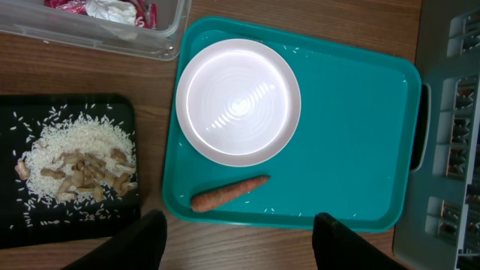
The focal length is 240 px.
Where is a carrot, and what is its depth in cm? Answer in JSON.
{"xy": [211, 199], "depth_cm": 35.8}
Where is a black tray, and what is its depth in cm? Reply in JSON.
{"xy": [31, 106], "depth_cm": 32.1}
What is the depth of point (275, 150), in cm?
37.5
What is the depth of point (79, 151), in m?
0.326
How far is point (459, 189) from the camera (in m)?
0.354
